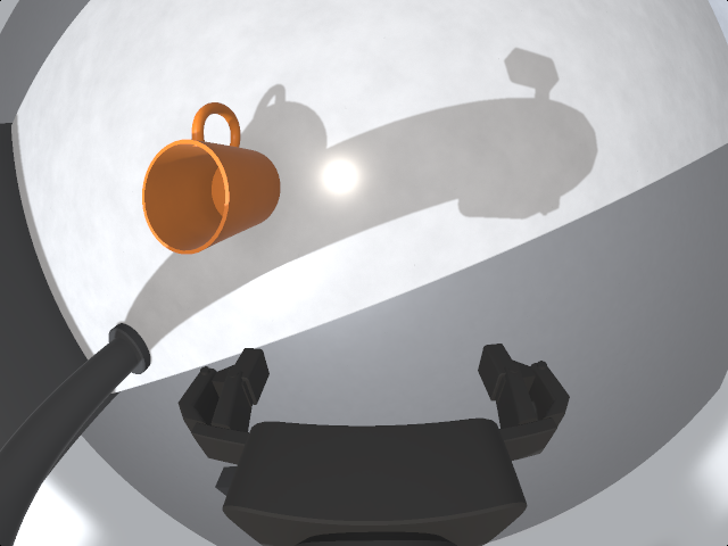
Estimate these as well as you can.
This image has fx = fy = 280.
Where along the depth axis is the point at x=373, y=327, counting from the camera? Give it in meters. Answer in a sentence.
I'd estimate 1.169 m.
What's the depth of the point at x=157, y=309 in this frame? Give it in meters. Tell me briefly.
0.324 m or so.
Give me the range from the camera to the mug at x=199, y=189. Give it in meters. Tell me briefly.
0.244 m.
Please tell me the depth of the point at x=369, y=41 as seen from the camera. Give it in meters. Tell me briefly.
0.217 m from the camera.
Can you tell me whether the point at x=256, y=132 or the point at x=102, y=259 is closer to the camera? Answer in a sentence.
It looks like the point at x=256, y=132 is nearer.
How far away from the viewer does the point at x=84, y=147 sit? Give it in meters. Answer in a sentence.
The point at x=84, y=147 sits about 0.245 m away.
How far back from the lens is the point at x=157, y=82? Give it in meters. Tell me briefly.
Approximately 0.225 m.
